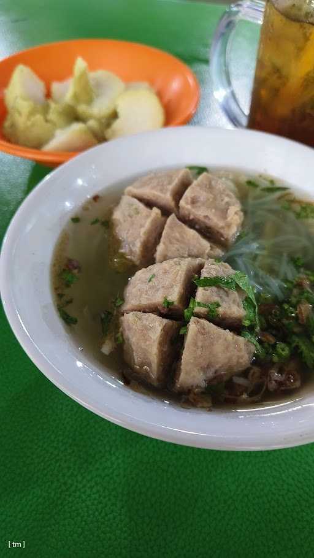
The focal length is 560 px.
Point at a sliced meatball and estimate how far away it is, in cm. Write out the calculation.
Position in the image: (162, 287)
Edge pixels: (121, 308), (203, 263)
Size in pixels = √((203 − 121)² + (308 − 263)²) = 94 px
Actual size ≈ 4.2 cm
Depth = focal length × actual size / size in pixels = 560 × 4.2 / 94 = 25.0 cm
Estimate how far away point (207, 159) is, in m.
0.320
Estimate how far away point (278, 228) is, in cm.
31.5
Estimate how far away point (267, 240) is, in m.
0.309
